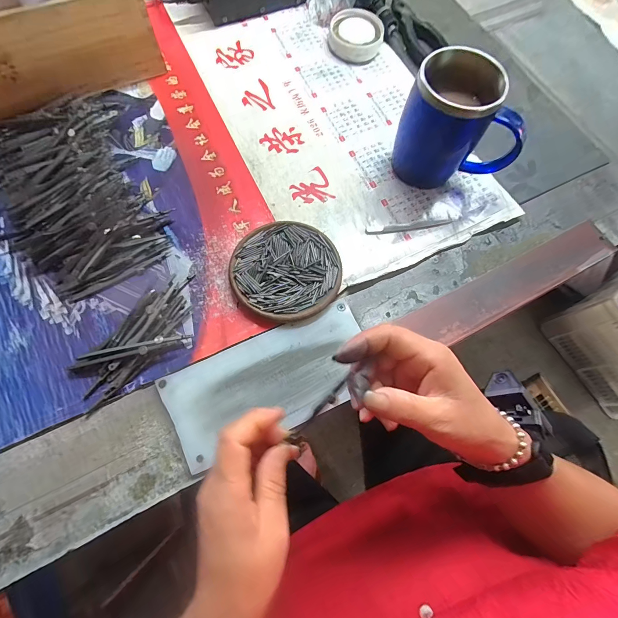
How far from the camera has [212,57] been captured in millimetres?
466

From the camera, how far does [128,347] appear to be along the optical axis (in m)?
0.32

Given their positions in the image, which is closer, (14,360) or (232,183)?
(14,360)

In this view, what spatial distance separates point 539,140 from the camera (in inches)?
17.42

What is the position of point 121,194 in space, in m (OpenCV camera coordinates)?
(-0.202, -0.124, 0.358)

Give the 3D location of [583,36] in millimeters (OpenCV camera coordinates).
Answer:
(431, -428, 521)

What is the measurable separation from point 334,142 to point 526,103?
0.29 meters

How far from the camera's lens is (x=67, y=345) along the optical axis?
0.33 m

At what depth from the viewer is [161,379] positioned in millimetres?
313

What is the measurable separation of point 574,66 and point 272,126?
46.4 cm

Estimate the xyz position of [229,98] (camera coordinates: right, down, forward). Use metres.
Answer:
(-0.107, -0.281, 0.442)

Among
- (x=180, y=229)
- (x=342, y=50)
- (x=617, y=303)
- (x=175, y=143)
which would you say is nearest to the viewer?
(x=180, y=229)

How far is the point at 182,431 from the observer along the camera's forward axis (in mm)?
298

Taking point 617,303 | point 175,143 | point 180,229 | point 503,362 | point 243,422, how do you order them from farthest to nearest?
point 503,362, point 617,303, point 175,143, point 180,229, point 243,422

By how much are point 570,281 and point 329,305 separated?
109.9cm

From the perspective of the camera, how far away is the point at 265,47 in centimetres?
47.7

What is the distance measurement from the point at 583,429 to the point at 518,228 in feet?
1.61

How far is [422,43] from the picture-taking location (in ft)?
1.57

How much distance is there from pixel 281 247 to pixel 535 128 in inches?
15.60

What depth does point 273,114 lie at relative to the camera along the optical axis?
0.44 meters

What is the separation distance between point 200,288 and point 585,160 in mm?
518

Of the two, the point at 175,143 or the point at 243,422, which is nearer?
the point at 243,422

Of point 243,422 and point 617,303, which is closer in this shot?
point 243,422
